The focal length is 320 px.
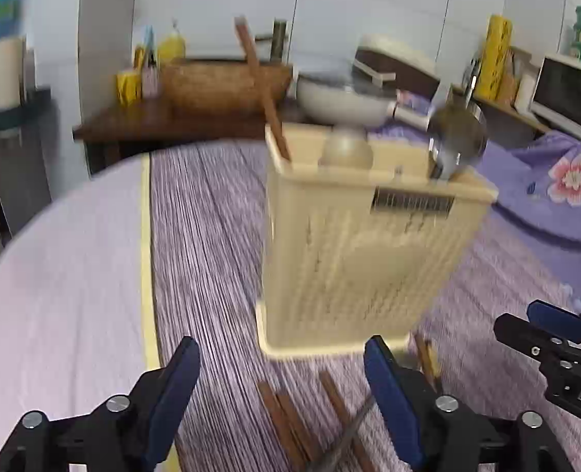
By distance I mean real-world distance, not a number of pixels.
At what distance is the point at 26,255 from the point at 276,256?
308mm

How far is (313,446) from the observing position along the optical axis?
0.570ft

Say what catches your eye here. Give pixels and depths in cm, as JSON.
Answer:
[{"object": "cream perforated plastic holder", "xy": [362, 255], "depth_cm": 17.8}]

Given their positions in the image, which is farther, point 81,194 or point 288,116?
point 288,116

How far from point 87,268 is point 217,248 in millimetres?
142

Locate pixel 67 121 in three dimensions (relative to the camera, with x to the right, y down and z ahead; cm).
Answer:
(-62.6, -34.1, 69.1)

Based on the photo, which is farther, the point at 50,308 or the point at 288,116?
the point at 288,116

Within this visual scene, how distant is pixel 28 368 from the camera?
0.17 metres

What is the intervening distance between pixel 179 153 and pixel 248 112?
34.1 cm

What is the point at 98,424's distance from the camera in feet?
0.19

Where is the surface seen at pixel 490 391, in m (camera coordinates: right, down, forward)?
(0.181, 0.135, 0.216)

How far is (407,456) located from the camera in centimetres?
6.2

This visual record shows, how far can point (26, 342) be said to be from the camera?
0.620 feet

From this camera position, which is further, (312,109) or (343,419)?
(312,109)

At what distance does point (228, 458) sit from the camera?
0.16m

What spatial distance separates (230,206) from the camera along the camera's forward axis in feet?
1.32

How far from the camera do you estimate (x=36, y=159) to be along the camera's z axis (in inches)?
27.24

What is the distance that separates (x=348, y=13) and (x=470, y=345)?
1.16 m
